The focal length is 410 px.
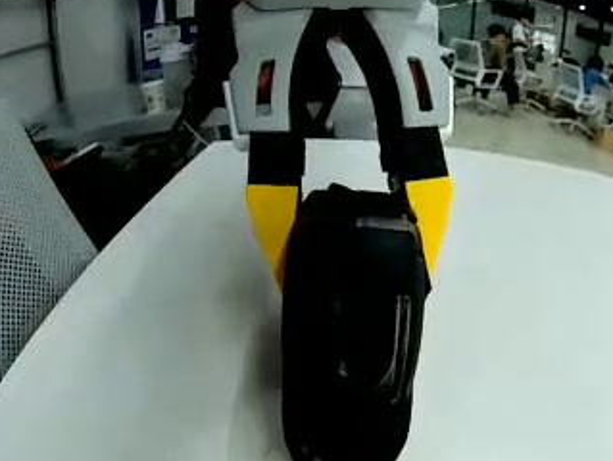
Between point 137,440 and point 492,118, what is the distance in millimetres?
4202

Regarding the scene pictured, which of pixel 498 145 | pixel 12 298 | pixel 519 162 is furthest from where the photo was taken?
pixel 498 145

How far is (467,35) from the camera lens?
4.479 m

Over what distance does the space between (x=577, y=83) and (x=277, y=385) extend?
15.668ft

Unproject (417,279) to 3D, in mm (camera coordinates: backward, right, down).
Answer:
(-111, 31, 14)

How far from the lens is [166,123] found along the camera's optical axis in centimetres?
95.8

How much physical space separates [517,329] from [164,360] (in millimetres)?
184

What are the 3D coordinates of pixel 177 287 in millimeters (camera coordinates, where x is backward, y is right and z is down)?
(-233, -77, 32)

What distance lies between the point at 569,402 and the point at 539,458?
0.038m

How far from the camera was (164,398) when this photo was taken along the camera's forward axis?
161 millimetres

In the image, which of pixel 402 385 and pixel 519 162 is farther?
pixel 519 162

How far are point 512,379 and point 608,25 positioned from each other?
5.762 m

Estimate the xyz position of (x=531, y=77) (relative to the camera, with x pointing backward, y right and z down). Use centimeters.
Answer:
(-384.1, 243.8, -180.9)

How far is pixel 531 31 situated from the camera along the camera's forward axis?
13.539ft

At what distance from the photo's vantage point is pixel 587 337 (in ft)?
0.603

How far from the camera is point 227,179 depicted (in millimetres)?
383

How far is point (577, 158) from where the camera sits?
111.92 inches

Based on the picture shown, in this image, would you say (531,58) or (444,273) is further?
(531,58)

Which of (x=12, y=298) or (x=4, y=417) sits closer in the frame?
(x=4, y=417)

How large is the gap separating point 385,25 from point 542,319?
0.578 ft

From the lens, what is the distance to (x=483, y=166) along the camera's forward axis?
416 mm

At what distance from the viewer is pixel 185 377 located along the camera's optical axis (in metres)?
0.173

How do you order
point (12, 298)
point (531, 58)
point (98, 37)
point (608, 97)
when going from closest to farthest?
point (12, 298) → point (98, 37) → point (608, 97) → point (531, 58)
